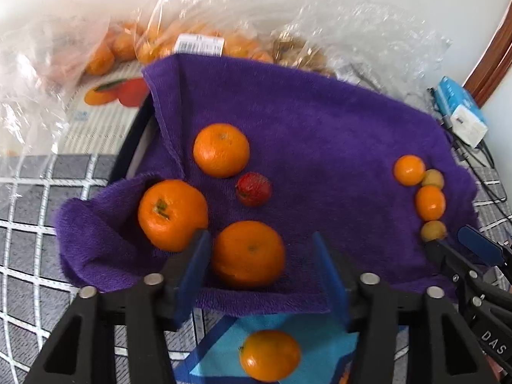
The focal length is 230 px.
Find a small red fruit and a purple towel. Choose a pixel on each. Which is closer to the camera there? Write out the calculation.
Small red fruit: pixel (253, 188), depth ≈ 15.2 cm
Purple towel: pixel (327, 142), depth ≈ 21.6 cm
Depths: 15.2 < 21.6
Answer: small red fruit
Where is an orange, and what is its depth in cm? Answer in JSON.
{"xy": [173, 209], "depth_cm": 11.6}
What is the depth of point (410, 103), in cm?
30.7
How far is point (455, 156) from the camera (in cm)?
28.1
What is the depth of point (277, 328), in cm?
12.5
